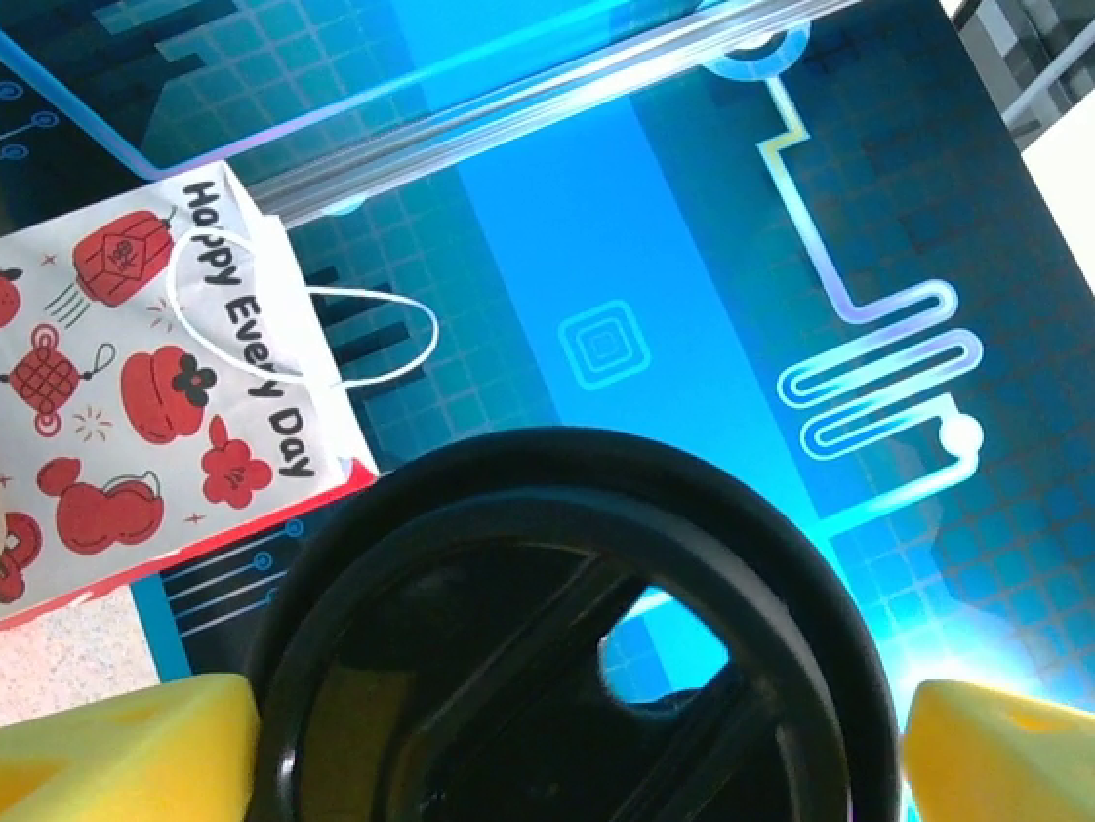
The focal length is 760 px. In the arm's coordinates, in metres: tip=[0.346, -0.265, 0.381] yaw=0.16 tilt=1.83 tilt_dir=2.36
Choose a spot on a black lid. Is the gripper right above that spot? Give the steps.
Black lid: pixel (568, 692)
Going straight down, the gripper lands at: (573, 717)
Gap right in the picture ≈ -0.003 m
Gap up in the picture ≈ 0.000 m
Picture right, in the arm's axes = (cos(yaw), sin(yaw)) = (cos(0.16), sin(0.16)) = (0.987, 0.159)
Picture up, in the arm's axes = (-sin(yaw), cos(yaw)) = (-0.159, 0.987)
Move = gap right × picture right + gap up × picture up = -0.003 × (0.987, 0.159) + 0.000 × (-0.159, 0.987) = (-0.003, 0.000) m
New position = tip + move = (0.346, -0.265) + (-0.003, 0.000) = (0.343, -0.265) m
Distance to move = √((-0.003)² + 0.000²) = 0.003 m
Lined up (within 0.02 m)? 0.003 < 0.02, so yes
